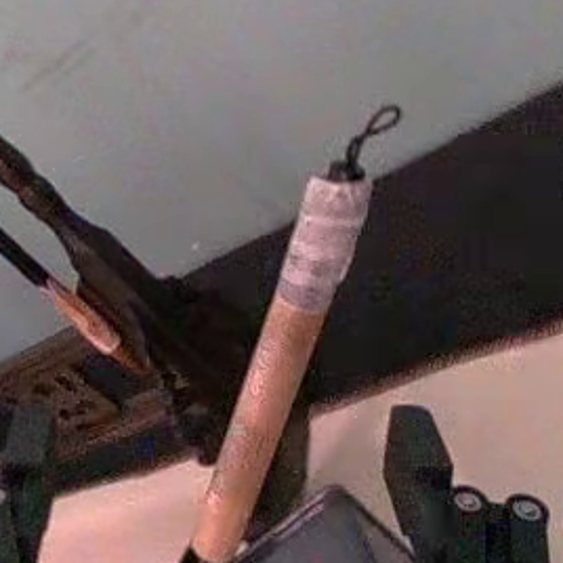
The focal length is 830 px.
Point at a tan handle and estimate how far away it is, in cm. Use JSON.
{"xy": [263, 368], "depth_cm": 20.6}
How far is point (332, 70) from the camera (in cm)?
44.4
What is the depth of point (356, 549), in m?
0.243
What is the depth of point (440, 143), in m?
0.458
